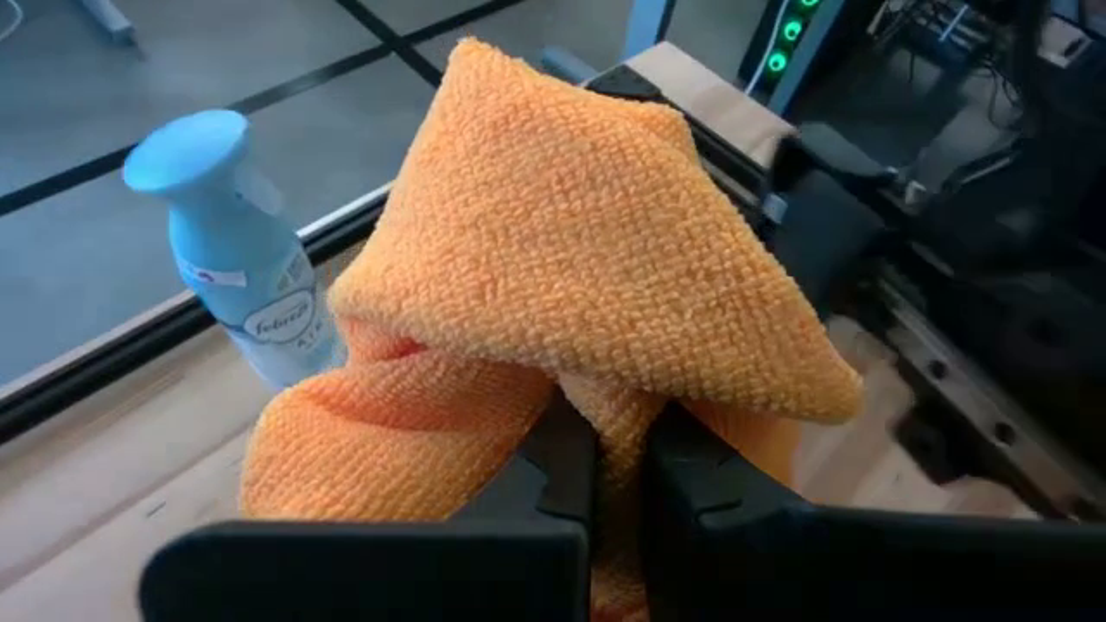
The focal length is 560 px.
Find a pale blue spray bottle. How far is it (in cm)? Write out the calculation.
Pixel: (234, 260)
Opposite edges: (182, 276), (289, 226)
Apparent size = sqrt((289 - 182)^2 + (276 - 226)^2) = 118 px
True size: about 5.5 cm
Depth = focal length * true size / apparent size = 560 * 5.5 / 118 = 26.1 cm
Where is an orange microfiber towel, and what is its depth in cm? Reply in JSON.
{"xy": [588, 260], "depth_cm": 8.7}
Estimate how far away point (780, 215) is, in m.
0.19
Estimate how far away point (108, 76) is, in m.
1.79
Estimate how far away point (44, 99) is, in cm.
170.3
